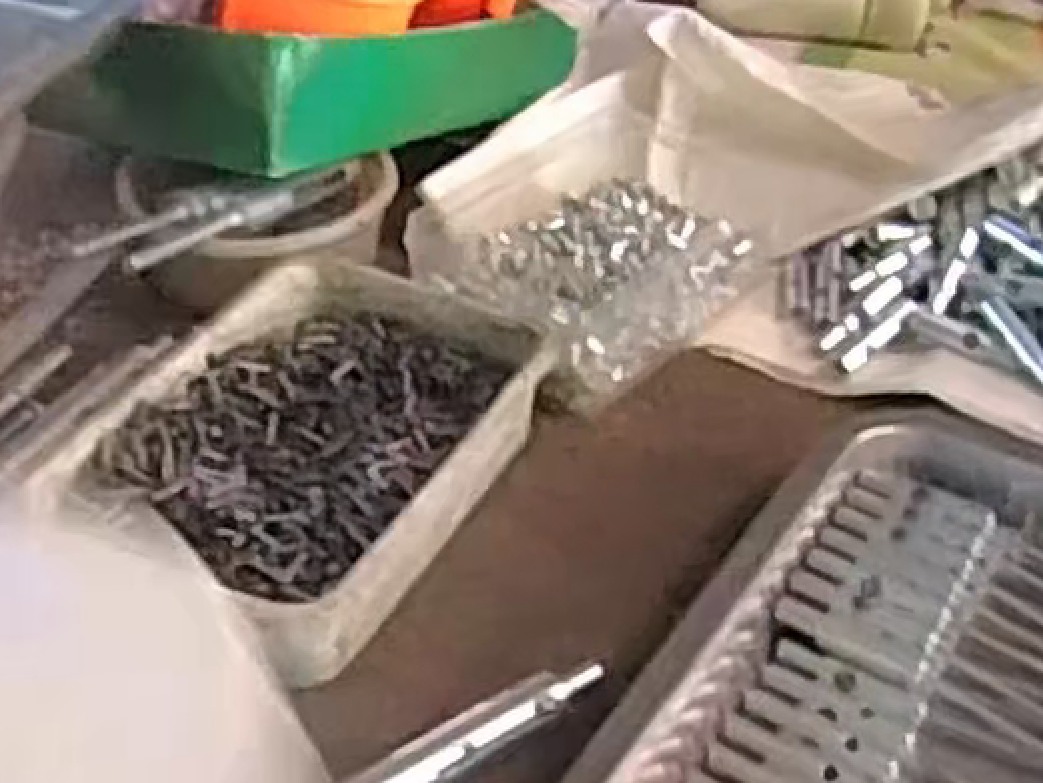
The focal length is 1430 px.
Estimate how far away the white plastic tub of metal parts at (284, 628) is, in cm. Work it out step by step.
Endpoints: (543, 339), (280, 678)
Physical size: about 15.5 cm
Size in pixels = sqrt((543 - 280)^2 + (678 - 339)^2) = 429 px
Distance from the camera = focal length * physical size / size in pixels = 1430 * 15.5 / 429 = 51.7 cm
